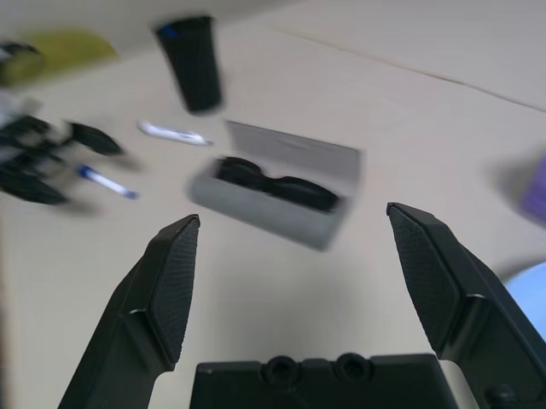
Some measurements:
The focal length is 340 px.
**Report the depth difference of the surface at (261, 260) with respect to the surface at (153, 346). Write numbers in words.**
twenty-one centimetres

**What's the camera's distance to the surface at (388, 63)? Write numbers in words.**
fifty-three centimetres

**Can you tell if the surface at (82, 43) is more than 70 centimetres away from the camera? Return a boolean.**
true

